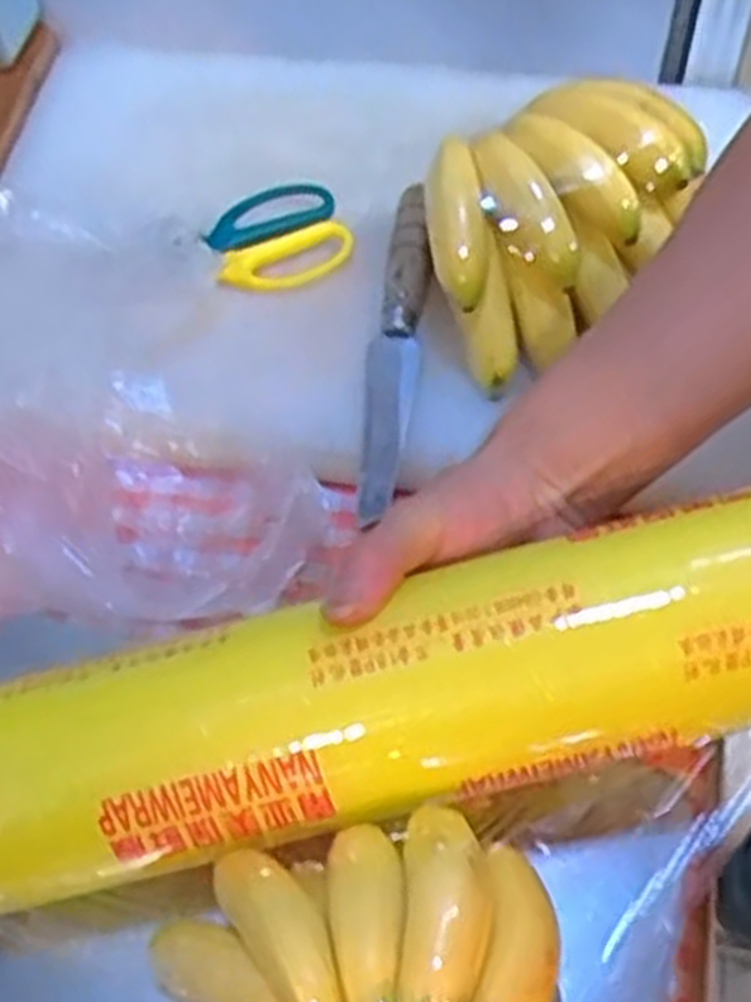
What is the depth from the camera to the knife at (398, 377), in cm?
59.4
